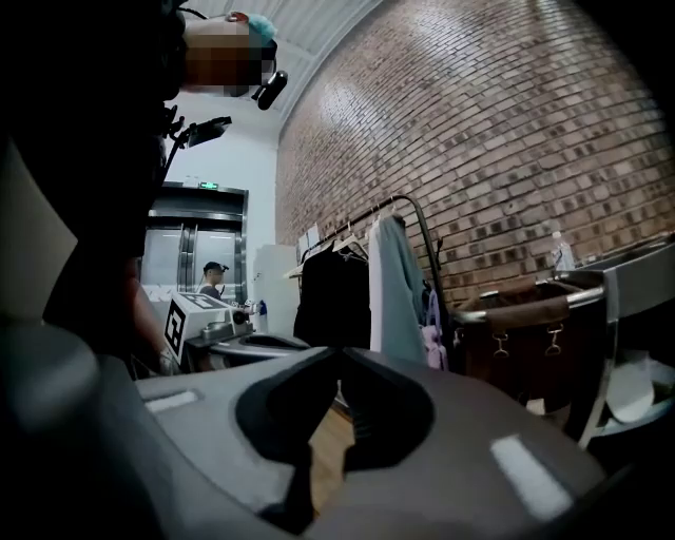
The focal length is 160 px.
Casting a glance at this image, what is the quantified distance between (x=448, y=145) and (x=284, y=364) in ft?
3.40

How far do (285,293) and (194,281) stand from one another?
168.5 cm

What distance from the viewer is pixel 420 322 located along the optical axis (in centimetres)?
48.8

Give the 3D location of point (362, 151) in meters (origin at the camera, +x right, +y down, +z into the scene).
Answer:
(0.180, -0.922, 1.062)

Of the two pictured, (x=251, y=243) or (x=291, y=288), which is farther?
(x=251, y=243)

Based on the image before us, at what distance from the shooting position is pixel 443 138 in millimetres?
600

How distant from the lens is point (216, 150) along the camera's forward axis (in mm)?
2284

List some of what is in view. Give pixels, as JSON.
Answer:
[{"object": "high brick wall", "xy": [496, 138]}]

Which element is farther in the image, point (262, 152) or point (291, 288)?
point (262, 152)

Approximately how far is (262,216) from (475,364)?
316.5cm

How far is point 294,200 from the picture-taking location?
6.757 ft

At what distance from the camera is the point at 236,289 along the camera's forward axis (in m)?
2.35

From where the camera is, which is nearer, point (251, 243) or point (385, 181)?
point (385, 181)

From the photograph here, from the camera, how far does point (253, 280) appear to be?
2089mm

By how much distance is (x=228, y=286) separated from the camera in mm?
2288

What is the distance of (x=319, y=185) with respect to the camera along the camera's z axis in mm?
1548

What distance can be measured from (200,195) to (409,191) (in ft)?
10.64

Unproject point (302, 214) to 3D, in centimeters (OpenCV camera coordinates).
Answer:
(-45.2, -67.8, 186.3)
